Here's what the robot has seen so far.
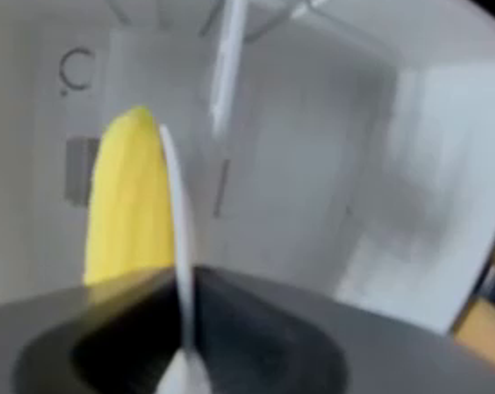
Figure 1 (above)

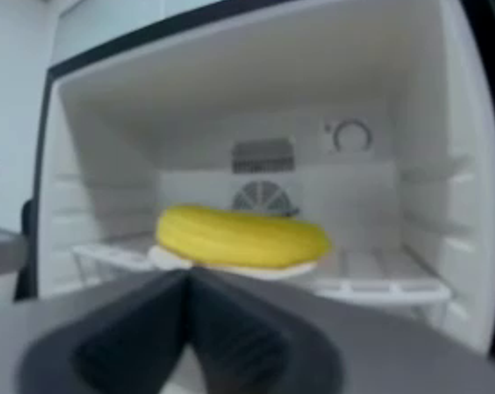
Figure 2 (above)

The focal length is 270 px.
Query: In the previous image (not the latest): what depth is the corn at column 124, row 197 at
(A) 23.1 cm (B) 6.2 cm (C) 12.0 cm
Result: C
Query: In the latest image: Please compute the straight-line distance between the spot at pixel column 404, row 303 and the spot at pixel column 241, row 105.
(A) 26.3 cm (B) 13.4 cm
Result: A
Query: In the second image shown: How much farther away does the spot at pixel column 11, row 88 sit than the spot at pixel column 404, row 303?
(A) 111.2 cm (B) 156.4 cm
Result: A
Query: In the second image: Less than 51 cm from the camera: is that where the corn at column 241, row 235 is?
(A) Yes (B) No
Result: A
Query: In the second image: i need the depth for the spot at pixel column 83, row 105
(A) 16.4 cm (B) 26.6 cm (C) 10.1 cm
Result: B
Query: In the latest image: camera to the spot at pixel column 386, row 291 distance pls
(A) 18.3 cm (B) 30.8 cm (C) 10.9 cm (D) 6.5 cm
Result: A
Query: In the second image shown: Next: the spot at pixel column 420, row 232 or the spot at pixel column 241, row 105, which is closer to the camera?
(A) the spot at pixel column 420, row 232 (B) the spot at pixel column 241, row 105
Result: A
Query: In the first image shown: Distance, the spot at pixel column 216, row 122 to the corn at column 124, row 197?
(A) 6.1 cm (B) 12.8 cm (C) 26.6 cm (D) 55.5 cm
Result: A
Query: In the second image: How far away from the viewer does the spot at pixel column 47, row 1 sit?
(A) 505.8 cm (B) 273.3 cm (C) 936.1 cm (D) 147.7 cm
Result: D
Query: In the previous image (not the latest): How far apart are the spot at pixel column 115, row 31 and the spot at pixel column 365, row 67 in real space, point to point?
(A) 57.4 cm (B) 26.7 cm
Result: B
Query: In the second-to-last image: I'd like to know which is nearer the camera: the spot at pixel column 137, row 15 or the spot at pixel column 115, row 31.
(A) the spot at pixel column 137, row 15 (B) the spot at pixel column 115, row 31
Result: A
